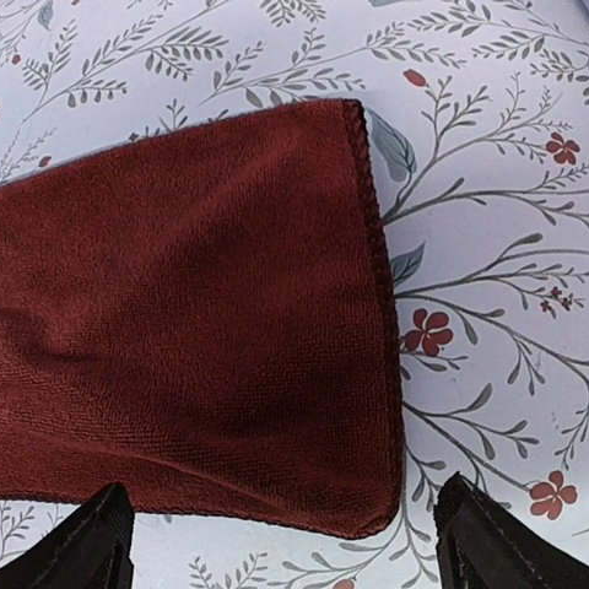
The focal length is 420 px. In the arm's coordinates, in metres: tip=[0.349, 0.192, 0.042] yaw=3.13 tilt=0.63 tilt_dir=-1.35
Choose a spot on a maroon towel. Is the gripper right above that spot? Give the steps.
Maroon towel: at (158, 315)
Where the gripper would land: (297, 482)
Error right in the picture ≈ -0.045 m
Error up in the picture ≈ 0.051 m
Picture right, in the arm's axes = (cos(yaw), sin(yaw)) = (cos(3.13), sin(3.13)) = (-1.000, 0.012)
Picture up, in the arm's axes = (-sin(yaw), cos(yaw)) = (-0.012, -1.000)
Move = error right · picture right + error up · picture up = -0.045 · (-1.000, 0.012) + 0.051 · (-0.012, -1.000) = (0.044, -0.052) m
New position = tip + move = (0.349, 0.192) + (0.044, -0.052) = (0.393, 0.140) m
Length of the move = √(0.044² + (-0.052)²) = 0.068 m
Lined up (within 0.02 m)? 0.068 ≥ 0.02, so no
